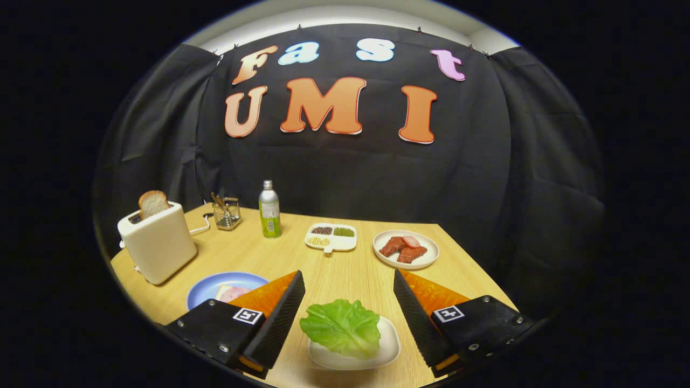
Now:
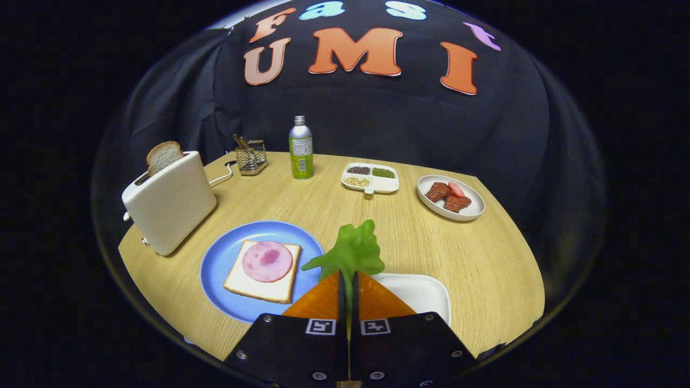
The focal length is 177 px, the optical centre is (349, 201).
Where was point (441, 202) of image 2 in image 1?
[395, 255]
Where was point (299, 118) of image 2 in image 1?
[268, 183]
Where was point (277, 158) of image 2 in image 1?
[249, 215]
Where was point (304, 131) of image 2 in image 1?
[272, 195]
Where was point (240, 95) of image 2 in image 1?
[220, 144]
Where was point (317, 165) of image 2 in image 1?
[284, 225]
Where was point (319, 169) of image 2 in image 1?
[286, 229]
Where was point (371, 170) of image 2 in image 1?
[333, 230]
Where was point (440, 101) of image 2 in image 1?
[397, 155]
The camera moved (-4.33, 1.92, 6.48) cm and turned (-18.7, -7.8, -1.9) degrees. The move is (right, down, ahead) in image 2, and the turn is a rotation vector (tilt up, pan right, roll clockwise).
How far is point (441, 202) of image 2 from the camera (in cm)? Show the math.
Same point in image 1: (395, 255)
Lens distortion: too large to triangulate
Estimated depth ≈ 41.7 cm
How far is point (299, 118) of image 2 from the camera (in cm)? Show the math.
Same point in image 1: (268, 183)
Lens distortion: too large to triangulate
Estimated depth ≈ 39.2 cm
